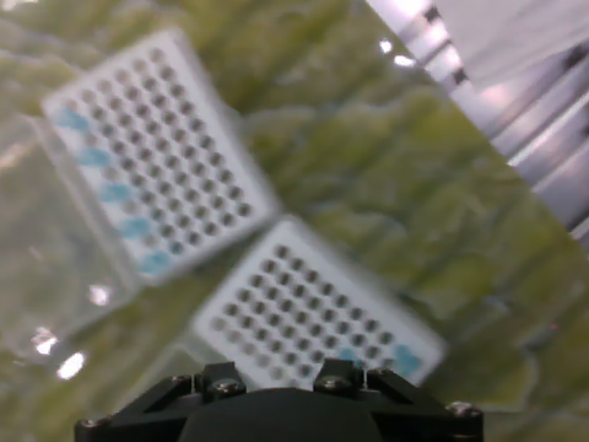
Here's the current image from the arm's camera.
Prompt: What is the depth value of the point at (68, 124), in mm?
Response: 292 millimeters

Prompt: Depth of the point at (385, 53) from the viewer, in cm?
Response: 34.0 centimeters

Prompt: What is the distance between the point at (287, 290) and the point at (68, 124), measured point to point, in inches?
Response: 5.7 inches

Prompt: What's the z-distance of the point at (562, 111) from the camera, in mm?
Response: 343 millimeters

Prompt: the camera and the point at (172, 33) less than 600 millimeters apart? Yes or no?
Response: Yes

